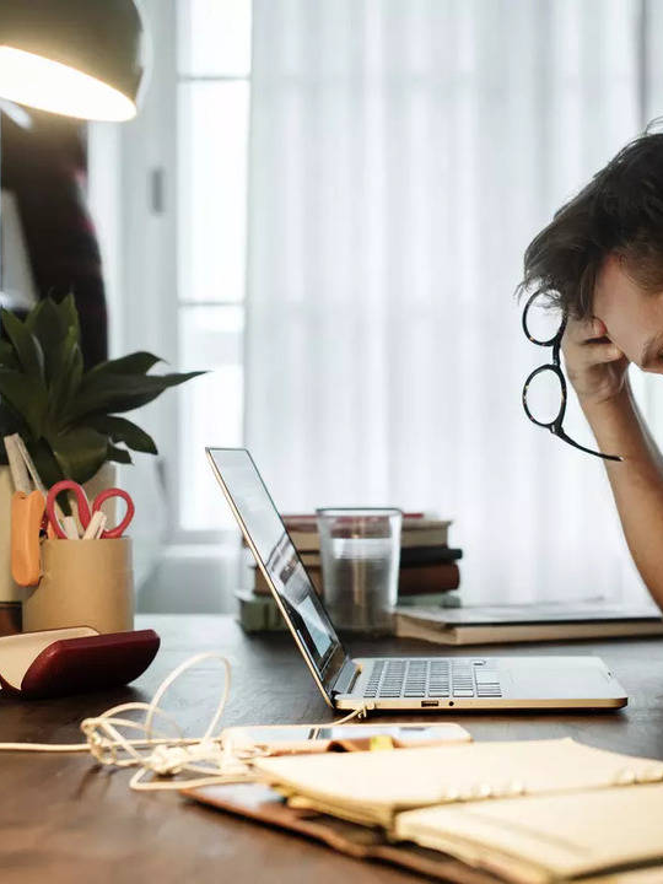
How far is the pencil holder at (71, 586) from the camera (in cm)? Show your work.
Edge pixels: (23, 602), (134, 602)
Physical size across the line of sight: about 11.4 cm
Apparent size = 134 - 23 = 111 px
Focal length: about 1190 px
Depth = focal length * physical size / apparent size = 1190 * 11.4 / 111 = 122.2 cm
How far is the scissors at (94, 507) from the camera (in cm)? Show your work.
Edge pixels: (45, 508), (134, 513)
Physical size across the line of sight: about 9.4 cm
Apparent size = sqrt((134 - 45)^2 + (513 - 508)^2) = 89 px
Depth = focal length * physical size / apparent size = 1190 * 9.4 / 89 = 125.7 cm
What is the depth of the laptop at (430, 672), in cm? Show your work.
Edge pixels: (207, 454), (628, 704)
Physical size across the line of sight: about 45.8 cm
Apparent size = sqrt((628 - 207)^2 + (704 - 454)^2) = 490 px
Depth = focal length * physical size / apparent size = 1190 * 45.8 / 490 = 111.2 cm
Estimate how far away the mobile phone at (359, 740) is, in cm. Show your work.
Edge pixels: (221, 742), (470, 735)
Physical size across the line of sight: about 17.0 cm
Apparent size = sqrt((470 - 221)^2 + (742 - 735)^2) = 249 px
Depth = focal length * physical size / apparent size = 1190 * 17.0 / 249 = 81.2 cm
